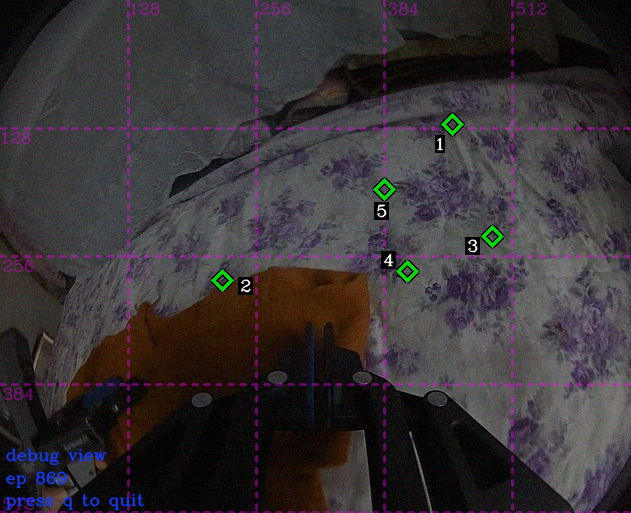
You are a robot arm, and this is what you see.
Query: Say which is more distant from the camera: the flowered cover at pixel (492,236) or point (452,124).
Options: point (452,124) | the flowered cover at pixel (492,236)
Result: point (452,124)
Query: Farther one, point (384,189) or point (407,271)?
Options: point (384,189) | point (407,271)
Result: point (384,189)
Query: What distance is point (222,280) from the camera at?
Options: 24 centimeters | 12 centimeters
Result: 24 centimeters
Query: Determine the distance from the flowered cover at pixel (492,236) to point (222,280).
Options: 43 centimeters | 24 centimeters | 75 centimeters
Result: 24 centimeters
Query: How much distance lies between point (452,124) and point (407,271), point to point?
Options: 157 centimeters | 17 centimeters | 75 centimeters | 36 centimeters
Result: 17 centimeters
